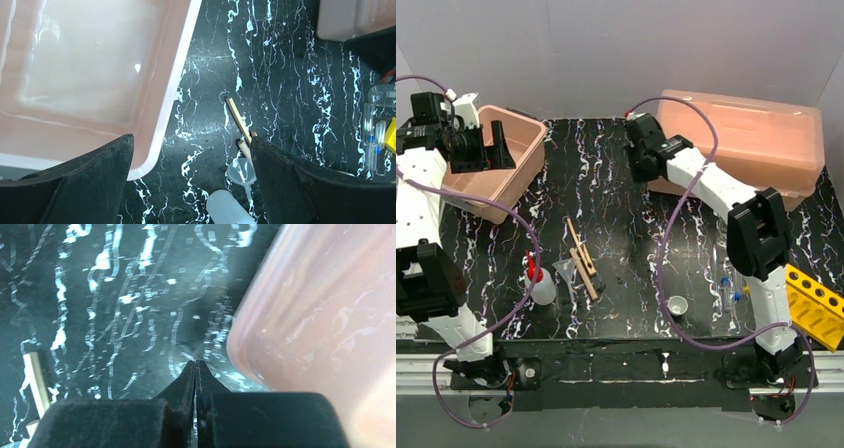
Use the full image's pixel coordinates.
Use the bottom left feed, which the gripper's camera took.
[request] i need the depth for the lidded pink box seen at (327,308)
Report lengths in cm.
[reply] ~22.7 centimetres.
[request] What's the z-distance of pixel (233,359) from the camera? Report lengths in cm.
[reply] ~24.5 centimetres.
[request] distance camera pixel (201,294)
Report lengths in cm.
[reply] ~23.1 centimetres.
[request] What distance is pixel (93,358) from the camera at? Report lengths in cm.
[reply] ~24.9 centimetres.
[request] From the camera, how far is pixel (349,369)? Report lengths in cm.
[reply] ~24.1 centimetres.
[request] From the camera's point of view, is pixel (119,368) more than 30 centimetres away?
[reply] No.
